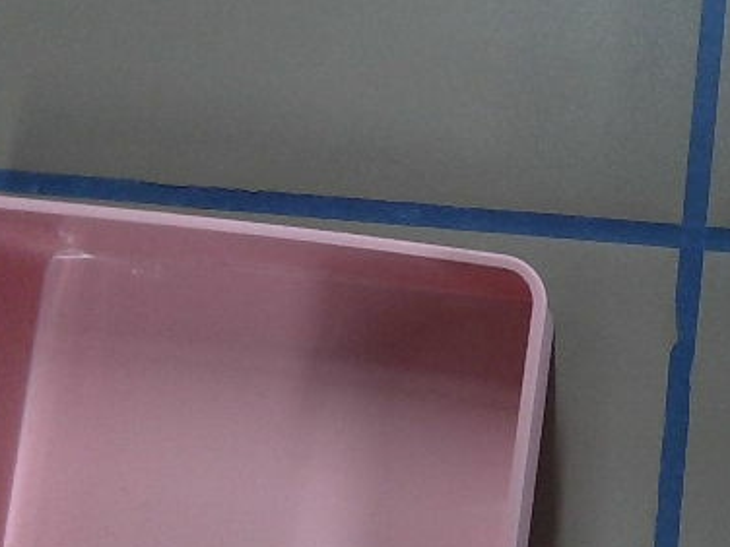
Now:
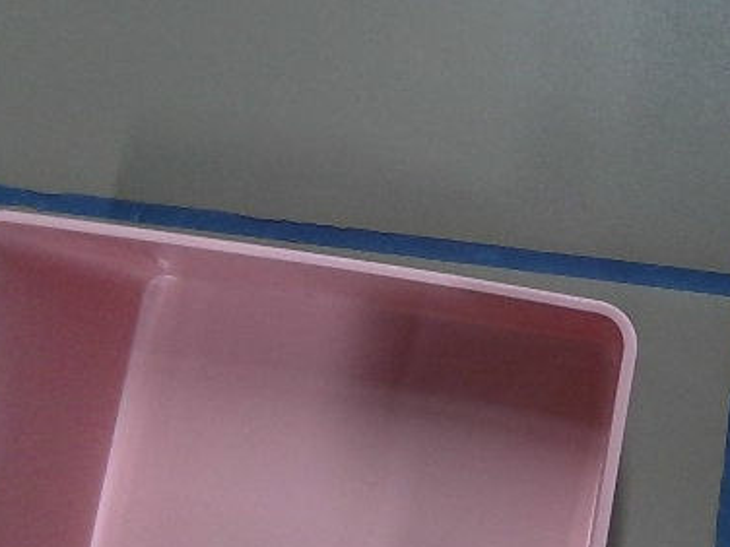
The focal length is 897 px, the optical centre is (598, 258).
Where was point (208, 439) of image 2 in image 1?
[122, 420]
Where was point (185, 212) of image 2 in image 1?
[87, 182]
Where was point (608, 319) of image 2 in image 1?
[514, 273]
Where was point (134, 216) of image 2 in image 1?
[34, 188]
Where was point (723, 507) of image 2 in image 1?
[665, 468]
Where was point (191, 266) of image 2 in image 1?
[94, 238]
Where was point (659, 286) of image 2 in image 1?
[590, 239]
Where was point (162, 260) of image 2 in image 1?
[63, 234]
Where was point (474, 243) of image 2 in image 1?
[394, 202]
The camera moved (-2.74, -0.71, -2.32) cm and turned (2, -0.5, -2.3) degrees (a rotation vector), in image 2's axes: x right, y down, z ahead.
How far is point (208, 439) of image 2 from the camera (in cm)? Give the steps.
Same point in image 1: (122, 420)
Lens distortion: small
With the camera's turn undone = (122, 420) rotated by (-2, 0.5, 2.3) degrees = (122, 433)
Parallax in x = 122 − 208 = -86 px
Pixels from centre = 122 − 598 = -476 px
Depth = (focal length × move right − pixels from centre × move ahead) ÷ parallax = (897 × (-2.74) − (-476) × (-2.32)) ÷ (-86) = (-2457.78 − 1104.32) ÷ (-86) = -3562.1 ÷ (-86) = 41.4 cm
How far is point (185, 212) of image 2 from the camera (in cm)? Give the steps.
Same point in image 1: (87, 182)
Lens distortion: small
With the camera's turn undone = (87, 182) rotated by (-2, 0.5, 2.3) degrees = (101, 194)
Parallax in x = 101 − 185 = -84 px
Pixels from centre = 101 − 598 = -497 px
Depth = (focal length × move right − pixels from centre × move ahead) ÷ parallax = (897 × (-2.74) − (-497) × (-2.32)) ÷ (-84) = (-2457.78 − 1153.04) ÷ (-84) = -3610.82 ÷ (-84) = 43.0 cm
